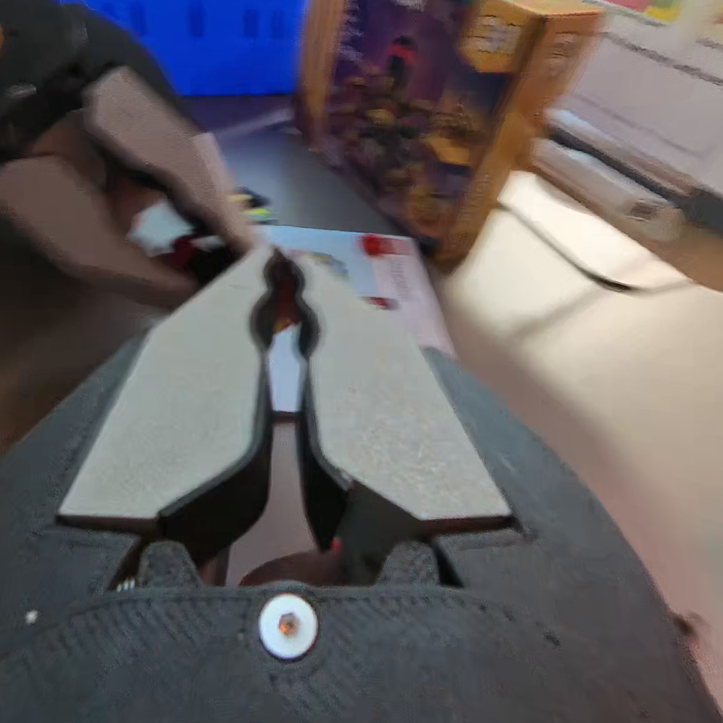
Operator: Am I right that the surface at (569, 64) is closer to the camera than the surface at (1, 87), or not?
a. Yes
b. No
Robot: b.
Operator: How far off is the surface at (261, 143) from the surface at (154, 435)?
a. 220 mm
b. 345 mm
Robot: b.
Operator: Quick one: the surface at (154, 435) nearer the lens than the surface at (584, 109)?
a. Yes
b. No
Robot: a.
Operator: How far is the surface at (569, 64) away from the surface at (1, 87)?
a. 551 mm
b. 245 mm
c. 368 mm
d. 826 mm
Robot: b.
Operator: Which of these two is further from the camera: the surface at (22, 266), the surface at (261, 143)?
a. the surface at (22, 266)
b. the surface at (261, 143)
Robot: b.
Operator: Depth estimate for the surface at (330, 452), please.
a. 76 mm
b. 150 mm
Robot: a.
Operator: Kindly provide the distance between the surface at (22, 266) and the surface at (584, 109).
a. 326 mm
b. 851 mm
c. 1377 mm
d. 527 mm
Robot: a.
